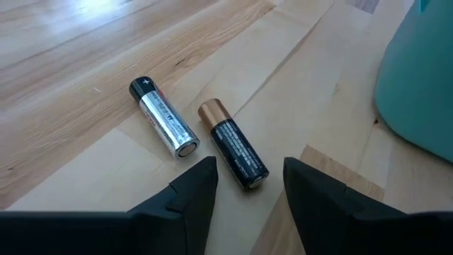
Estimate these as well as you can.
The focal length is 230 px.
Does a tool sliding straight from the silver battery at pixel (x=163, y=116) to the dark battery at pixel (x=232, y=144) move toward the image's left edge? no
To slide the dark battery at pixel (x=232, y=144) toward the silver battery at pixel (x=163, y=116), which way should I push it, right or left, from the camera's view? left
